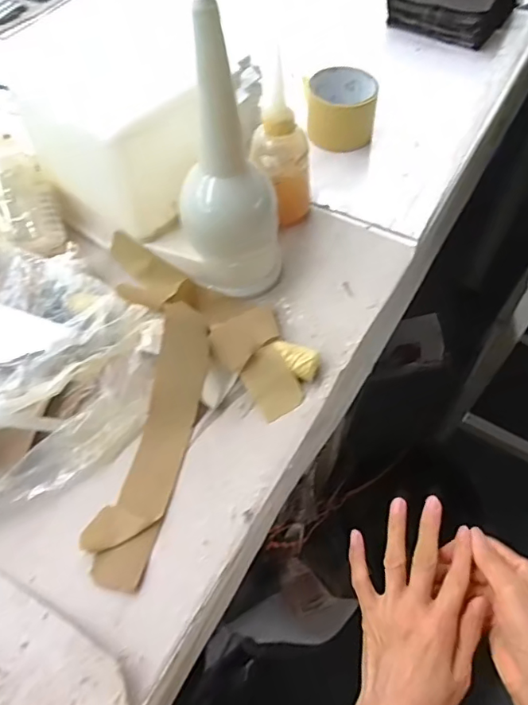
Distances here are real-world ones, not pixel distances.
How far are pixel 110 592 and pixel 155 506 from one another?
0.217 feet

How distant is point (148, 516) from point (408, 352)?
0.61 meters

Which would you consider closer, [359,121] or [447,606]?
[447,606]

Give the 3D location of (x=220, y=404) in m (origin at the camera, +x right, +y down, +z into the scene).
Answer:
(-0.037, 0.045, 0.464)

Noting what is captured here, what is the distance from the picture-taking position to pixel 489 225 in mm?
1277

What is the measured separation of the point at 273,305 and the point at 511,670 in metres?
0.35

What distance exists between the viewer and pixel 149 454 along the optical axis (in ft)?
1.44

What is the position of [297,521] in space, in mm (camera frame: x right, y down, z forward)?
(54, 264, 825)

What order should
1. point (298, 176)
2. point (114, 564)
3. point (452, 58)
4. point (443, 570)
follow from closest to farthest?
1. point (114, 564)
2. point (443, 570)
3. point (298, 176)
4. point (452, 58)

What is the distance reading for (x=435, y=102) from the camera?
729 mm

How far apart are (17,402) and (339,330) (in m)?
0.28

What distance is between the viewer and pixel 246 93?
59.4 cm

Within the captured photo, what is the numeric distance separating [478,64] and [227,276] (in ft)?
1.79

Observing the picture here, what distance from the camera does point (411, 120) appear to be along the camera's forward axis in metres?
0.72

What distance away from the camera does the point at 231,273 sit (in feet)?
1.61

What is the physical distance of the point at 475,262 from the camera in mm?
1346

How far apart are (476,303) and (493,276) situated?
0.09 metres

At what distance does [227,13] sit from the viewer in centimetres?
86.8

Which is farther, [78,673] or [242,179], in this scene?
[242,179]

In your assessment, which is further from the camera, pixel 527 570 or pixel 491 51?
pixel 491 51

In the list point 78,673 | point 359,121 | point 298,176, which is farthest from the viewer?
point 359,121

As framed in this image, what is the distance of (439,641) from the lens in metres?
0.38

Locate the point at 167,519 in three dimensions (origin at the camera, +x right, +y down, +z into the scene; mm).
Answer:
(-74, 129, 410)
